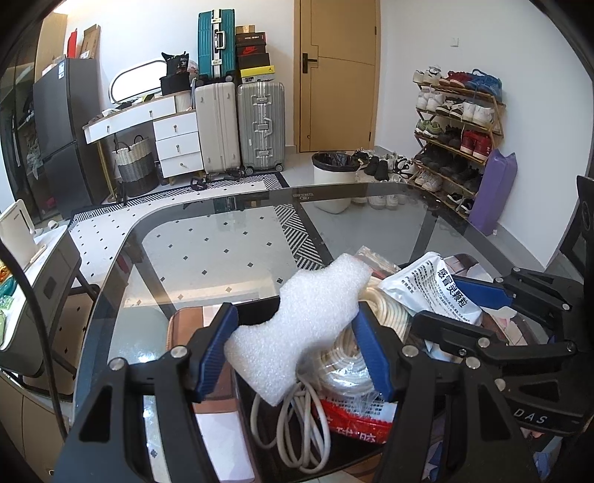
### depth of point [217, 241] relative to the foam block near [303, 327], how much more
Roughly 23.6 centimeters

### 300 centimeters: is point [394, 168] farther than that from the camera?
No

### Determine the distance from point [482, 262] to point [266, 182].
Roughly 150.7 centimeters

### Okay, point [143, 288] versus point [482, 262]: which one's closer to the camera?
Point [143, 288]

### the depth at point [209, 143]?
Roughly 148.5 centimeters

